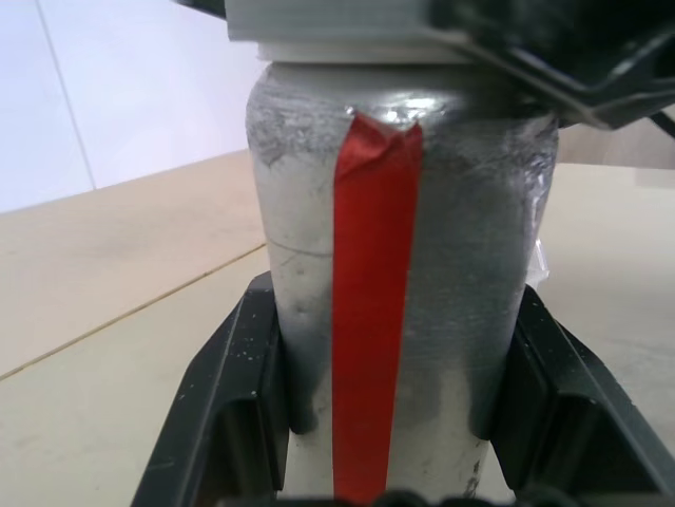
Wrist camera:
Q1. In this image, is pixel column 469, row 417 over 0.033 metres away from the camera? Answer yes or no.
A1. Yes

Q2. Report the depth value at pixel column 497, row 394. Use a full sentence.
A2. The camera sees pixel column 497, row 394 at a depth of 0.070 metres.

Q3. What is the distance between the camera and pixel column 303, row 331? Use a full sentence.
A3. The depth at pixel column 303, row 331 is 0.064 metres.

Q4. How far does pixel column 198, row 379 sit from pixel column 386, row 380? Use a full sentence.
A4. A string stretched from pixel column 386, row 380 to pixel column 198, row 379 would measure 0.028 metres.

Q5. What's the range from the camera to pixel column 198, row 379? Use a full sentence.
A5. Pixel column 198, row 379 lies at roughly 0.062 metres from the camera.

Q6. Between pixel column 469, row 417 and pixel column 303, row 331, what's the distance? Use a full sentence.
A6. The Euclidean distance from pixel column 469, row 417 to pixel column 303, row 331 measures 0.032 metres.

